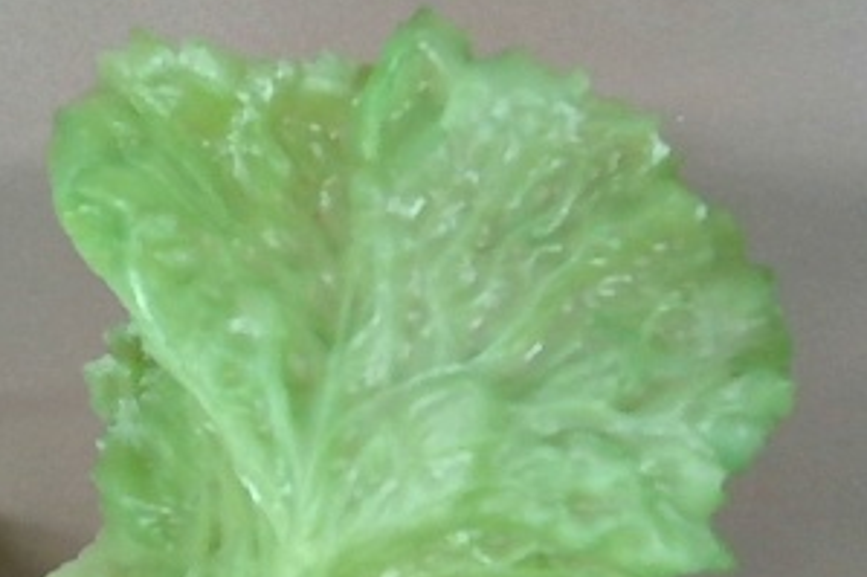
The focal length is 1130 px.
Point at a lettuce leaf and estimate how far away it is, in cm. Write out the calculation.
Pixel: (436, 384)
Edge pixels: (93, 400), (768, 426)
Size in pixels = √((768 − 93)² + (426 − 400)²) = 676 px
Physical size ≈ 9.9 cm
Distance from the camera = focal length × physical size ÷ size in pixels = 1130 × 9.9 ÷ 676 = 16.5 cm
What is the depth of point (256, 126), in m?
0.157
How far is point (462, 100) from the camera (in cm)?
15.5
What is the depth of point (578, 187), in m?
0.158
